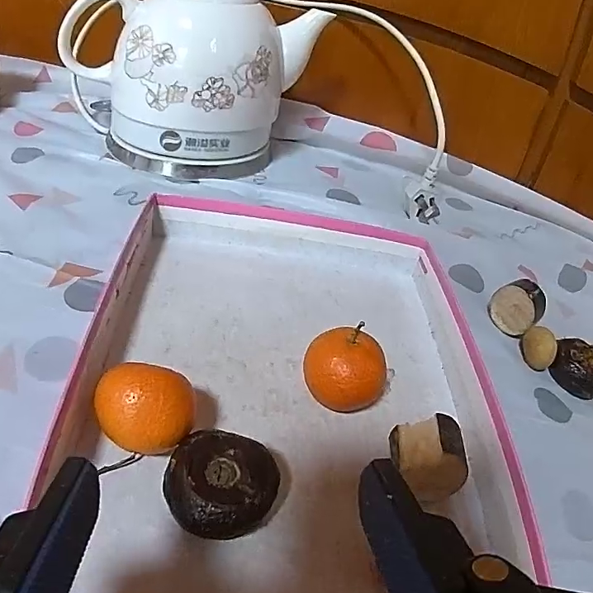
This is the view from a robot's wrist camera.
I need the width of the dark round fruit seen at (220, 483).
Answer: 4.0 centimeters.
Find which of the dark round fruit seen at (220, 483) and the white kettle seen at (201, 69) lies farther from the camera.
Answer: The white kettle.
